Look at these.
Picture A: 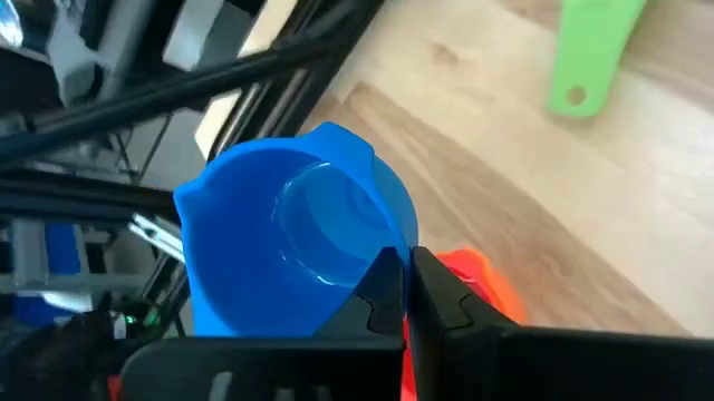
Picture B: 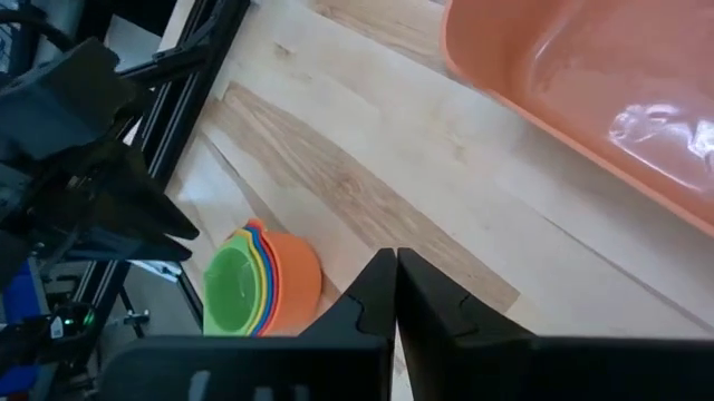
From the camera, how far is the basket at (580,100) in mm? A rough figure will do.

approximately 198 mm

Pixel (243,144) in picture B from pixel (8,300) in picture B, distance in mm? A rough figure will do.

approximately 2217 mm

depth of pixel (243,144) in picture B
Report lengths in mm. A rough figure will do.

approximately 386 mm

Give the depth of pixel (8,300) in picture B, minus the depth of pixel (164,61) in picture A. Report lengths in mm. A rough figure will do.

1176 mm

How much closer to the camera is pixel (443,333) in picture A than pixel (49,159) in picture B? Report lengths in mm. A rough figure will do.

139 mm

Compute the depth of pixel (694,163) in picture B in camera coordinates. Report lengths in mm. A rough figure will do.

approximately 167 mm

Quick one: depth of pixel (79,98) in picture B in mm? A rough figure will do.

approximately 181 mm

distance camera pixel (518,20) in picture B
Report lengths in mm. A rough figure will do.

approximately 198 mm

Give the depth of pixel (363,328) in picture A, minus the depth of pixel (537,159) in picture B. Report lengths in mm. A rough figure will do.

-150 mm

